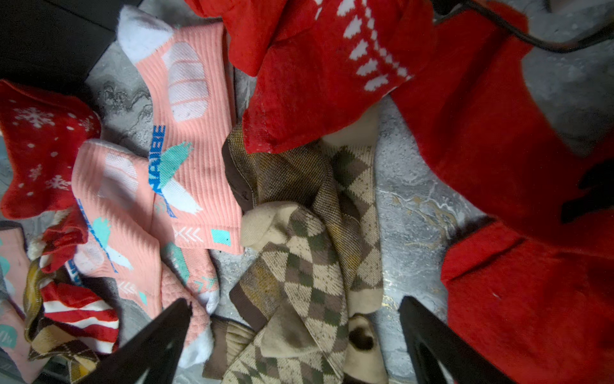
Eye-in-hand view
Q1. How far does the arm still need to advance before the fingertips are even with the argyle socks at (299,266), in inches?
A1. Something like 2.6 in.

